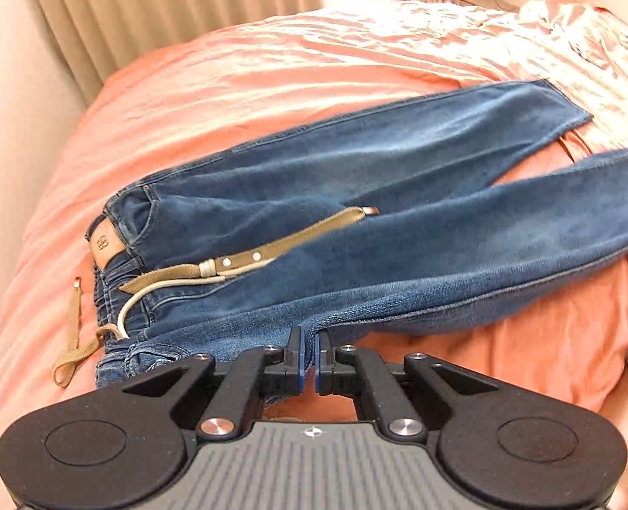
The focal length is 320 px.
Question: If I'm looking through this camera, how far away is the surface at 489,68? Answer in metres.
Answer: Somewhere near 0.530 m.

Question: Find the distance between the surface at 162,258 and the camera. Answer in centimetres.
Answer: About 31.3 cm.

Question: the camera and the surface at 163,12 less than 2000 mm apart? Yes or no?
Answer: Yes

